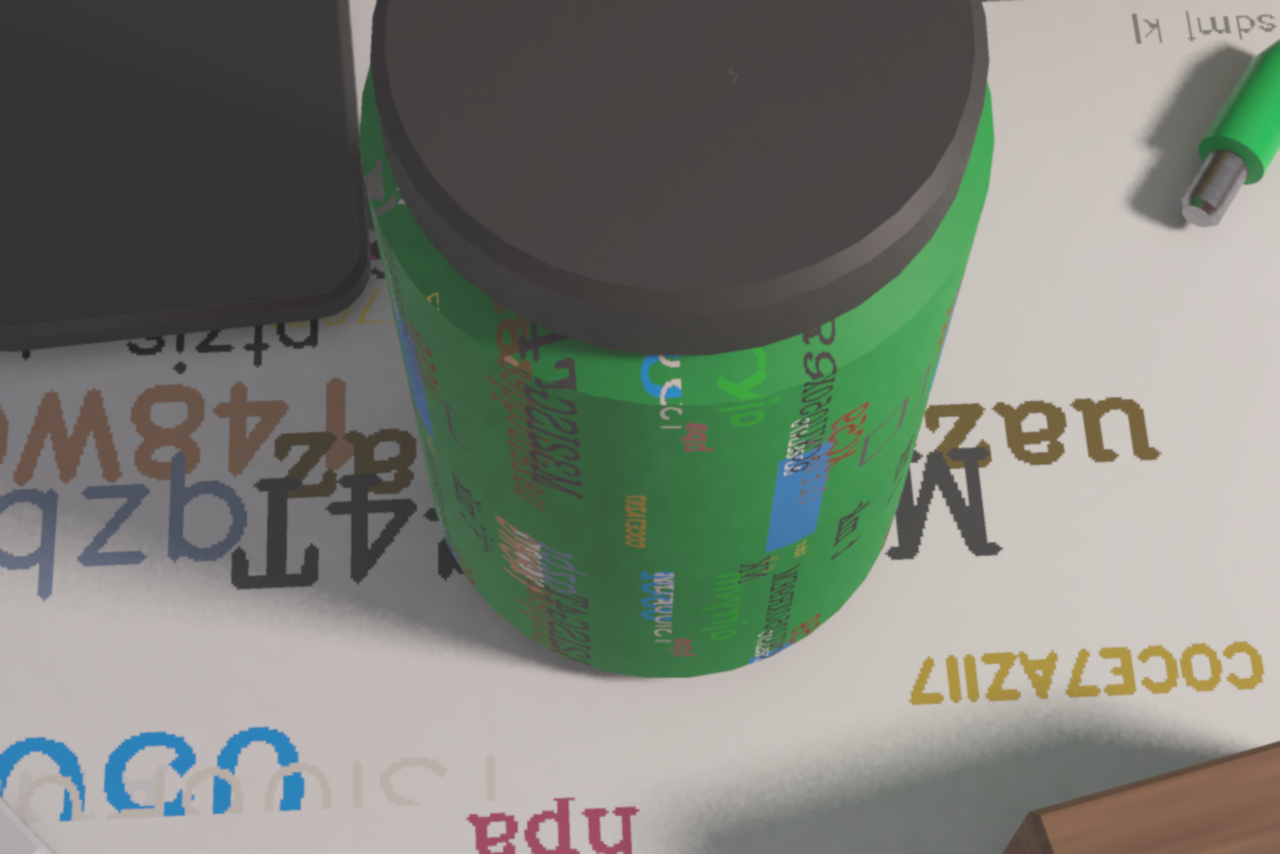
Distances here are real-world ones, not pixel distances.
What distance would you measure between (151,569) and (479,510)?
80 millimetres

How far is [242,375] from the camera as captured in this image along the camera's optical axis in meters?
0.40

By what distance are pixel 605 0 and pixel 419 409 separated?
0.08 m

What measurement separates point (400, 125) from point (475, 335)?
0.091 ft

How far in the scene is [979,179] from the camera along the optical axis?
28.4 cm

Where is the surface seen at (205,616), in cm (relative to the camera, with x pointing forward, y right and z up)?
(38.2, -7.4, -3.2)

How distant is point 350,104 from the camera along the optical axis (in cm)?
41.5

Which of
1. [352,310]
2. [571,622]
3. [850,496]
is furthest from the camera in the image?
[352,310]

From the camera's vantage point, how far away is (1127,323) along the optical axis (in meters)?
0.41

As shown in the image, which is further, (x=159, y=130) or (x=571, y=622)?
(x=159, y=130)

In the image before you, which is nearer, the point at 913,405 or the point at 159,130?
the point at 913,405

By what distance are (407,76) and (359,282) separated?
13.6 centimetres

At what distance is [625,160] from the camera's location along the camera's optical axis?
264 mm

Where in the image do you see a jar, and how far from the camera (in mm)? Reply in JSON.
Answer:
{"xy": [673, 297], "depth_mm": 257}

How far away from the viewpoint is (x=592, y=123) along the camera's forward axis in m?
0.27

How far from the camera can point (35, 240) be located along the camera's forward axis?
0.40 meters

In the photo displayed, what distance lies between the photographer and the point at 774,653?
37.3 cm

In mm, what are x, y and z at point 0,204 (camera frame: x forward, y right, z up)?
(406, -116, 40)
